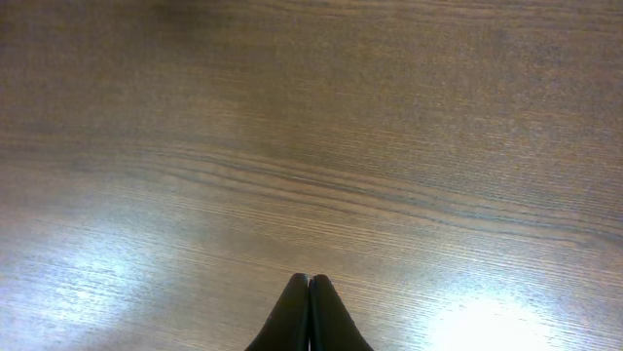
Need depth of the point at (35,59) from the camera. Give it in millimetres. It's about 327 millimetres away.
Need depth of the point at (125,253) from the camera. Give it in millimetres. It's about 331 millimetres away.
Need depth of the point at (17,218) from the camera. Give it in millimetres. It's about 348 millimetres away.
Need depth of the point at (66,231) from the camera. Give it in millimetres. It's about 340 millimetres away.
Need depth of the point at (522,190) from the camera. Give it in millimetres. It's about 265 millimetres away.
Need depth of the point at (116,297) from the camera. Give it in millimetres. It's about 337 millimetres away.
